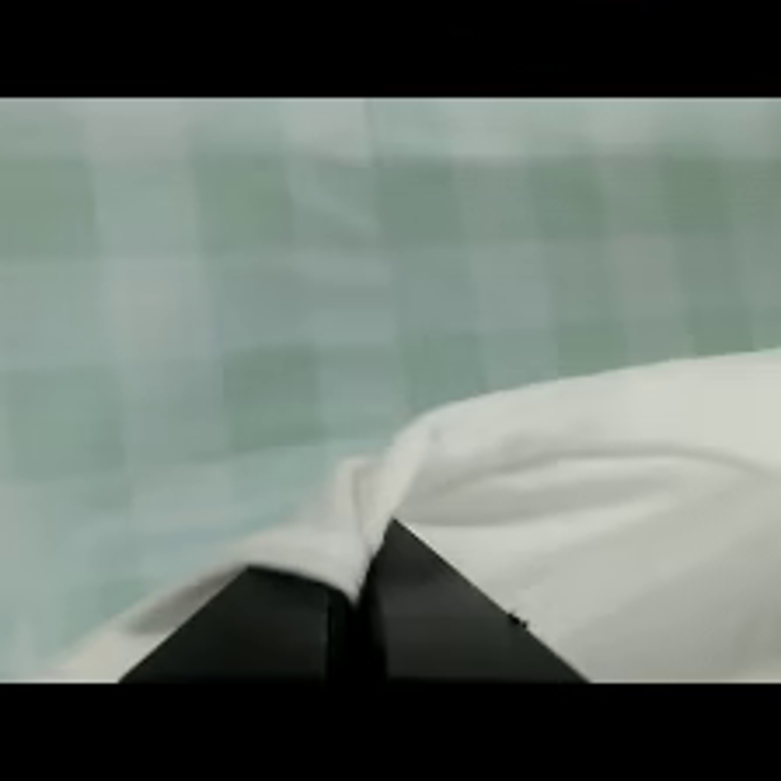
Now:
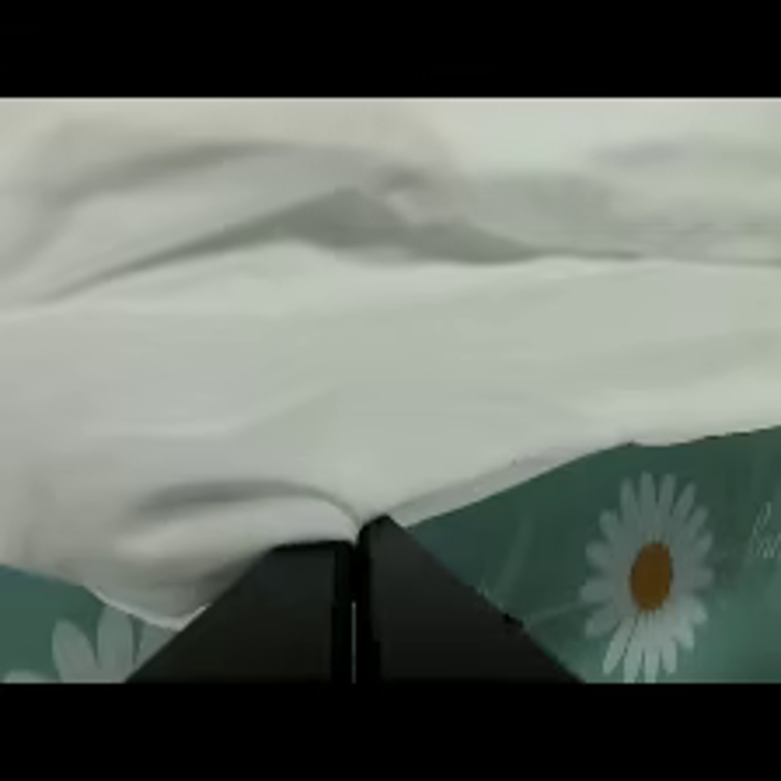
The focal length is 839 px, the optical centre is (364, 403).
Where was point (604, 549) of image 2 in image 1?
out of view
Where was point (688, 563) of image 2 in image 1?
out of view
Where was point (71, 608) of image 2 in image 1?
out of view
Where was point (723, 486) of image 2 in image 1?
out of view
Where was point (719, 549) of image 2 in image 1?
out of view
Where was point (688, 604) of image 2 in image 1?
out of view
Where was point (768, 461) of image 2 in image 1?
out of view
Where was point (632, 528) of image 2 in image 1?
out of view
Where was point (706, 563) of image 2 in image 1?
out of view
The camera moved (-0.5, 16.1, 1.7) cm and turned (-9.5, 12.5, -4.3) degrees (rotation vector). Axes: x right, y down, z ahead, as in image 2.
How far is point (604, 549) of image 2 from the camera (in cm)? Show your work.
In image 1: out of view, so can't triangulate
Estimated depth: about 46.4 cm
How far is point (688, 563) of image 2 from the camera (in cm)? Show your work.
In image 1: out of view, so can't triangulate
Estimated depth: about 50.4 cm
